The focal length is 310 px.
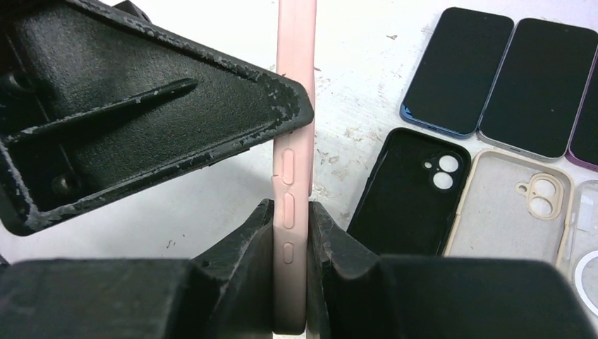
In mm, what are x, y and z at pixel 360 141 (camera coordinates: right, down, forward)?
(63, -27, 301)

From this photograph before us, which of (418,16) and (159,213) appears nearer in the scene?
(159,213)

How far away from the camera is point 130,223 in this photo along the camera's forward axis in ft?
1.022

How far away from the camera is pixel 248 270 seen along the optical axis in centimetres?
6.8

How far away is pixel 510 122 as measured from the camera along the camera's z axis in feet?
0.902

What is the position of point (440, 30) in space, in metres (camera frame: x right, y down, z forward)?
(0.153, -0.148, 0.323)

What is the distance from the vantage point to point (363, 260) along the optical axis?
0.077 meters

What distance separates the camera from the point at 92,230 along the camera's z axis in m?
0.316

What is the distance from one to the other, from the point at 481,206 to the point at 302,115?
0.230 meters

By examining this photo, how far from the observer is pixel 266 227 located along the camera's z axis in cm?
10.2

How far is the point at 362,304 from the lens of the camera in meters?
0.037

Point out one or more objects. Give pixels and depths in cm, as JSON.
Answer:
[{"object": "pink phone case", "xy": [293, 169], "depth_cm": 9.7}, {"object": "beige case", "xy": [501, 212], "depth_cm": 25.2}, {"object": "black case", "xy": [409, 198], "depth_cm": 26.9}]

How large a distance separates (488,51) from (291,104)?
0.303 m

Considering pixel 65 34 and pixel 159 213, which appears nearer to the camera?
pixel 65 34

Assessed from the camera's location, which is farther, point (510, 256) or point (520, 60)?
point (520, 60)

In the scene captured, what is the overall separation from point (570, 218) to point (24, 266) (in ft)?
1.076

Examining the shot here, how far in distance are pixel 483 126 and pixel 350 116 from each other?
122 mm

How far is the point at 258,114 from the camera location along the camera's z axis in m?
0.091
